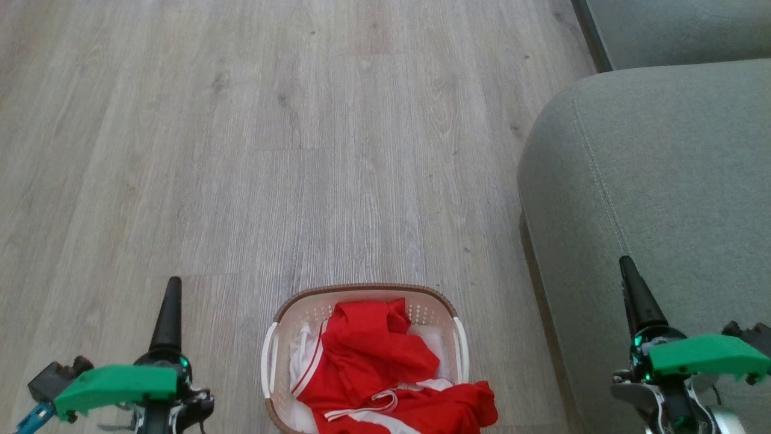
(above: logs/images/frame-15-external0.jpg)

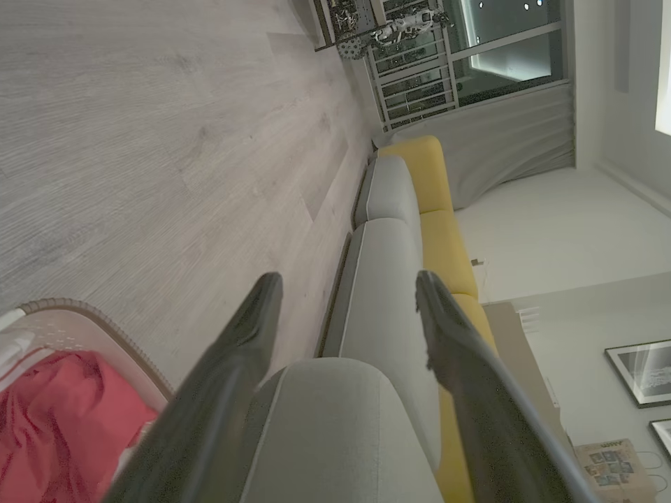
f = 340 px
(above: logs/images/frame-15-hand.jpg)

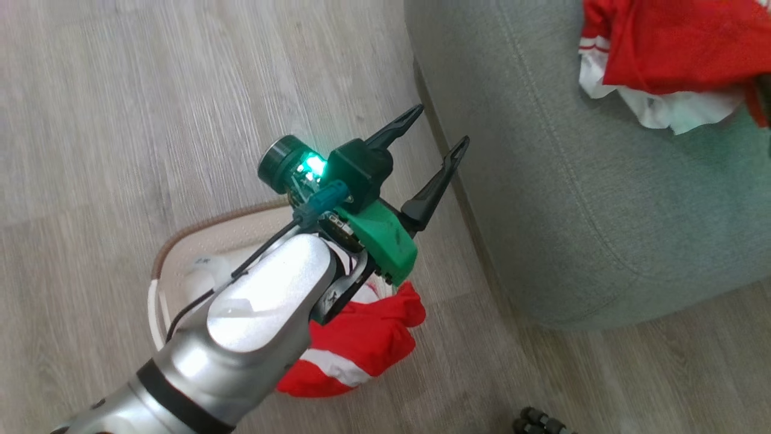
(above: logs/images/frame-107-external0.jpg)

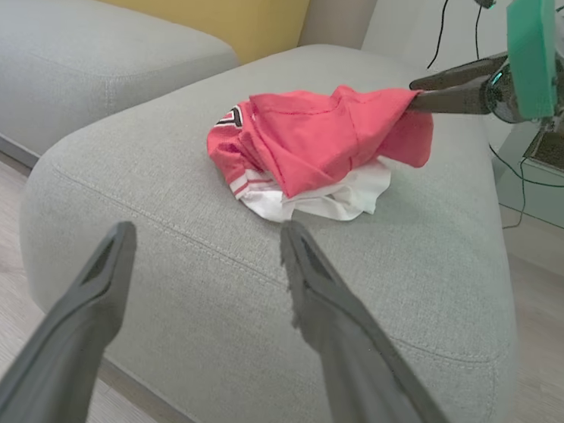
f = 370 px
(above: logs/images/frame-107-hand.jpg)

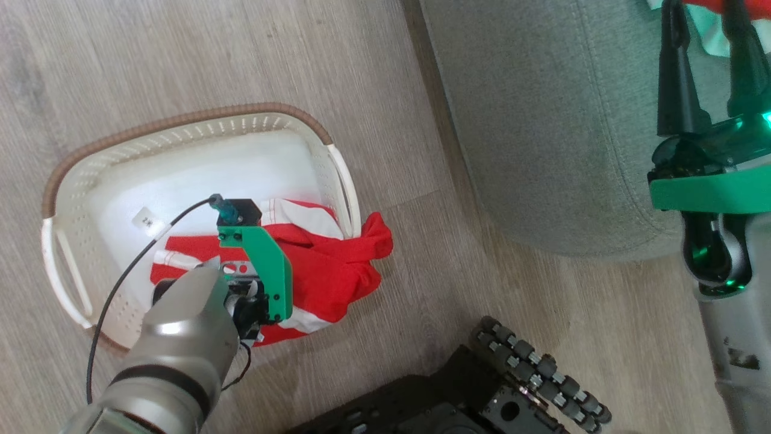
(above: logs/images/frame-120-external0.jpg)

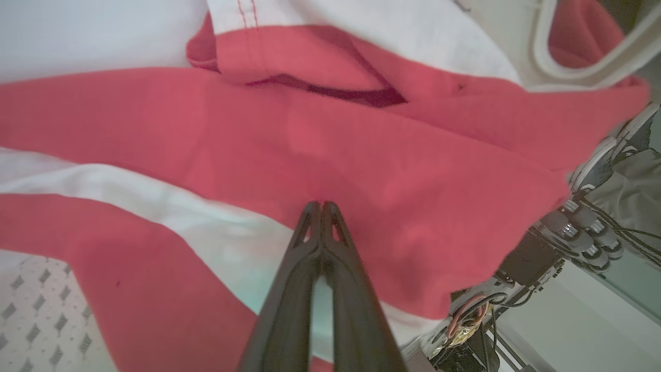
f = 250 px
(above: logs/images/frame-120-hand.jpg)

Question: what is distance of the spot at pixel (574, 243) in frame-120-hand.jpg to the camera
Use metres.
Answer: Roughly 0.25 metres

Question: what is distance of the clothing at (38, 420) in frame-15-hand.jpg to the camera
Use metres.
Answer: Roughly 0.34 metres

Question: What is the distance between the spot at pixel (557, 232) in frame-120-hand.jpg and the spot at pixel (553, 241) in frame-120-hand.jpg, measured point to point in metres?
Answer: Roughly 0.01 metres

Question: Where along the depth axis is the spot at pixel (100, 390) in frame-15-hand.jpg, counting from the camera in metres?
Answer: Roughly 0.37 metres

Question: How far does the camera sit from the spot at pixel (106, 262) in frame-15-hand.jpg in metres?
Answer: Roughly 0.55 metres

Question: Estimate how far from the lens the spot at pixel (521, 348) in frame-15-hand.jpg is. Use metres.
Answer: Roughly 1.94 metres

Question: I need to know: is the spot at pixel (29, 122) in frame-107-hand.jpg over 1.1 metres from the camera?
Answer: No

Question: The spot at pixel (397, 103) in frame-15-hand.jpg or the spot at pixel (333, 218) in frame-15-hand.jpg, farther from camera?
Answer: The spot at pixel (397, 103) in frame-15-hand.jpg

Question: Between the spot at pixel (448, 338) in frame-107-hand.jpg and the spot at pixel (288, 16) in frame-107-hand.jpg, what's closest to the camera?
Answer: The spot at pixel (448, 338) in frame-107-hand.jpg

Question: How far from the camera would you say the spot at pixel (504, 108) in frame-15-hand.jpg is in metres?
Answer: Roughly 3.31 metres

